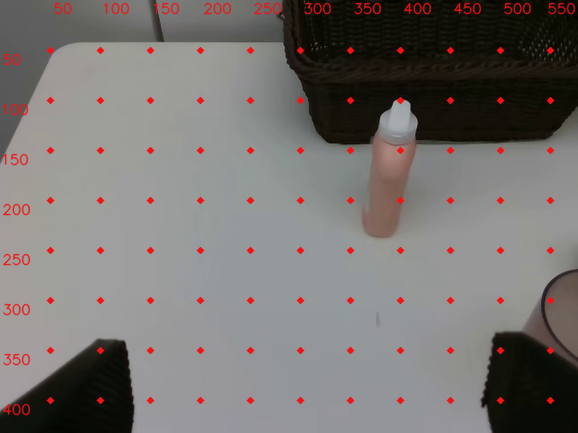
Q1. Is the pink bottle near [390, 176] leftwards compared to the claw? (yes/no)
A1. no

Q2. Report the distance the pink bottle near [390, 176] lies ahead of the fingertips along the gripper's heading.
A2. approximately 28.8 cm

